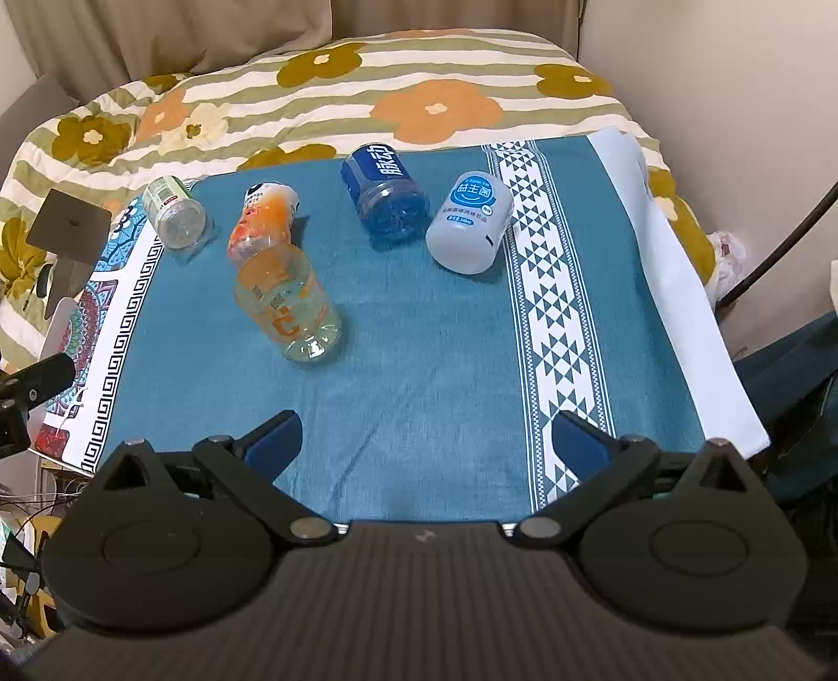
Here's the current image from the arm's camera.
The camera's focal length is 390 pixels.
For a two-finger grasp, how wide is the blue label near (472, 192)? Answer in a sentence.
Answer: Side to side, the width of the blue label near (472, 192) is about 34 millimetres.
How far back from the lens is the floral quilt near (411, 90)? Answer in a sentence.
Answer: The camera's distance to the floral quilt comes out to 828 millimetres.
